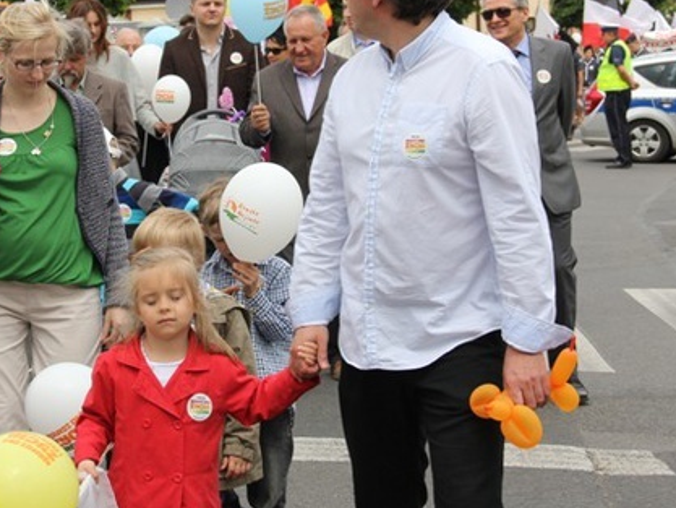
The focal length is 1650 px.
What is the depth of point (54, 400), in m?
5.297
